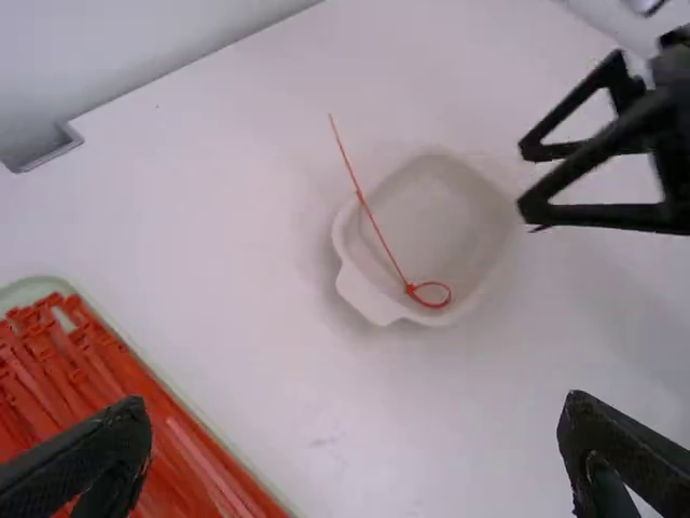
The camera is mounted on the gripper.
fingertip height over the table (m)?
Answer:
0.243m
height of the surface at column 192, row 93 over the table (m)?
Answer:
0.000m
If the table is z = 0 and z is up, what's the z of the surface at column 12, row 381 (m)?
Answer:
0.016m
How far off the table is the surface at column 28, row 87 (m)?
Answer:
0.032m
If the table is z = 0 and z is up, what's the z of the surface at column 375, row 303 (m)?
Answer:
0.039m
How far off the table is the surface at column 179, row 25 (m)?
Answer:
0.033m
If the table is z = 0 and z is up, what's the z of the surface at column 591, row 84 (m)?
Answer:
0.203m
